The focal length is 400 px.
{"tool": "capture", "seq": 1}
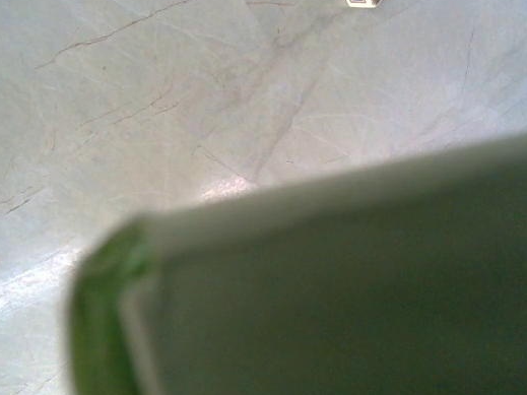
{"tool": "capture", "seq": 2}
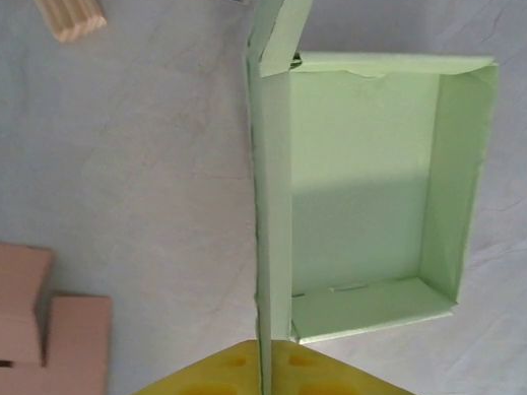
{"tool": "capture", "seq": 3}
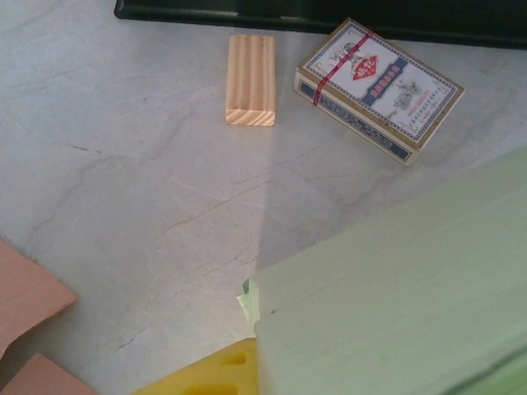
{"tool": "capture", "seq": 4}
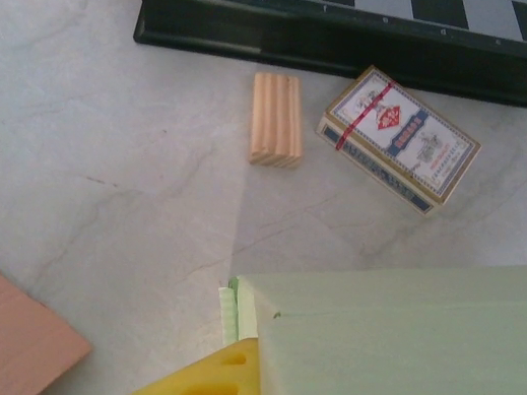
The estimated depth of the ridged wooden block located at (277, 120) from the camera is 24cm.
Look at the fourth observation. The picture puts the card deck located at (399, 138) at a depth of 24cm.
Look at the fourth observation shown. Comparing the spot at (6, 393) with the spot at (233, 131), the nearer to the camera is the spot at (6, 393).
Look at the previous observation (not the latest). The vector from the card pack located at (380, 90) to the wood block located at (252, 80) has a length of 8cm.
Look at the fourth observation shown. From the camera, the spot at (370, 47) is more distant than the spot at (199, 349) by 7cm.
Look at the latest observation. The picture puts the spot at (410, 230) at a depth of 24cm.
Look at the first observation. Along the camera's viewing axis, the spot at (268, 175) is 23cm out.
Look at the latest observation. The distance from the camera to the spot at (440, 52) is 26cm.
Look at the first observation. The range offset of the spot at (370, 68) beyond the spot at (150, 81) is 7cm.
